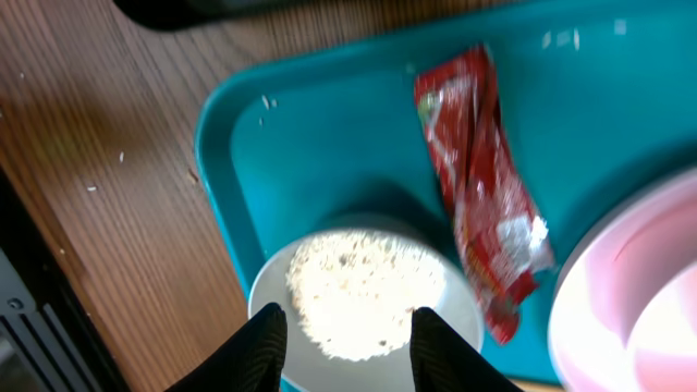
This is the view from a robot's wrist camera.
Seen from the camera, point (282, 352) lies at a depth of 3.7 in.
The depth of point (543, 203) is 7.5 in.
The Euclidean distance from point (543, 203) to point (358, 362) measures 5.8 in.
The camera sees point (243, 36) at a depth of 7.1 in.
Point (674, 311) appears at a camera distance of 5.8 in.
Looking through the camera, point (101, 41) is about 7.6 in away.
